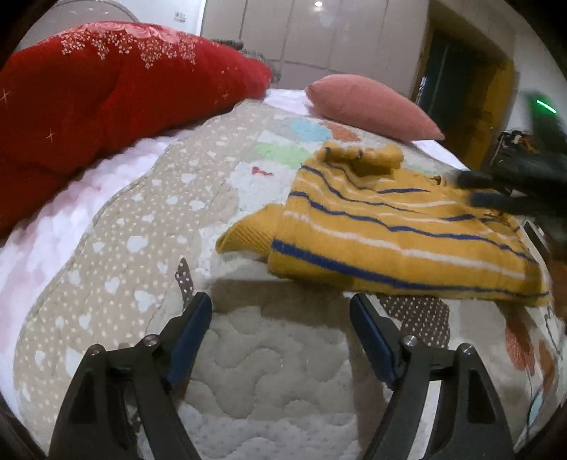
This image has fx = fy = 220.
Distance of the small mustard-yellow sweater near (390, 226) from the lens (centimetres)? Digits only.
13.2
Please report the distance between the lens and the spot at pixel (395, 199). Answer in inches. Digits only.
7.4
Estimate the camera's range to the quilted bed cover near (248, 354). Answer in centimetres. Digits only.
9.2
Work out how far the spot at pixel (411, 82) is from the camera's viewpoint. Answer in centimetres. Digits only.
143.0
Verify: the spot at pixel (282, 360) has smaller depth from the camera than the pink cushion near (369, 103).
Yep
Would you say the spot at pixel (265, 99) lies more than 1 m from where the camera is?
Nope
